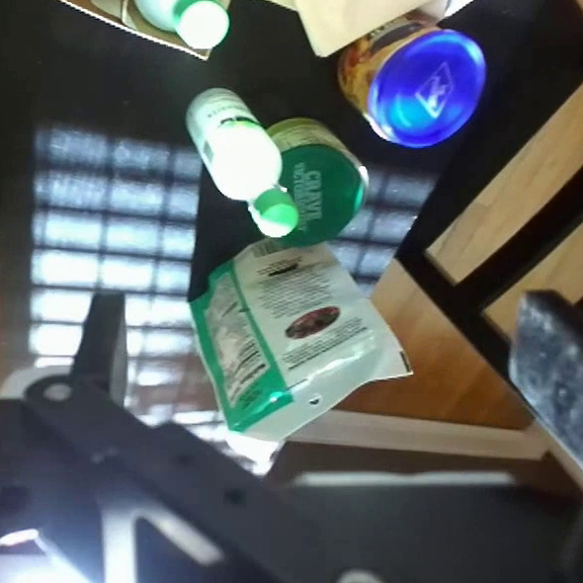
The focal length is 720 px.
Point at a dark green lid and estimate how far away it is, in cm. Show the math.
Position in the image: (327, 187)
Endpoints: (322, 241), (324, 145)
Size in pixels = √((324 − 322)² + (241 − 145)²) = 96 px
True size ≈ 7.8 cm
Distance from the camera = focal length × true size ÷ size in pixels = 720 × 7.8 ÷ 96 = 58.5 cm
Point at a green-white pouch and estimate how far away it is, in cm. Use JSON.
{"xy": [293, 336], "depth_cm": 53.4}
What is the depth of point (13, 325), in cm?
64.9
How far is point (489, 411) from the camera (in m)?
2.12
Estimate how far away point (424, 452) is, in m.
2.02
